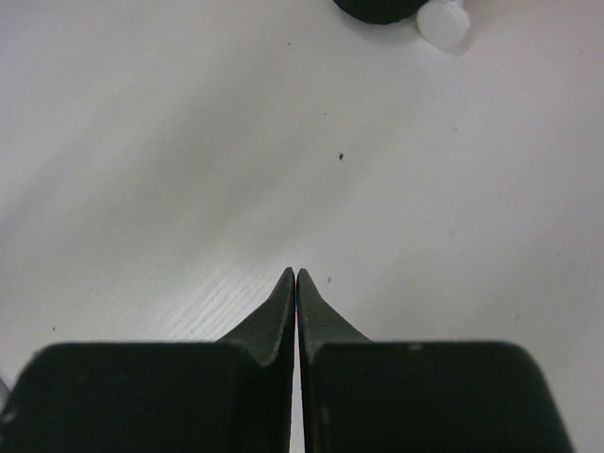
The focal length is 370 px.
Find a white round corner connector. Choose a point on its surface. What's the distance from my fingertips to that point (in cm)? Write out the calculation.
Where the fingertips would meet: pixel (295, 279), depth ≈ 14.9 cm
White round corner connector: pixel (444, 19), depth ≈ 25.1 cm
Ahead = object depth - fingertip depth = 25.1 - 14.9 = 10.2 cm
Right of the fingertips ≈ 10.1 cm
Down from the fingertips ≈ -16.4 cm
Straight-line distance = sqrt(ahead^2 + right^2 + down^2) = sqrt(10.2^2 + 10.1^2 + (-16.4)^2) = 21.8 cm
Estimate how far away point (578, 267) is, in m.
0.230
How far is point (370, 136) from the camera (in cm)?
26.5
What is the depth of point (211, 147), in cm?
27.8
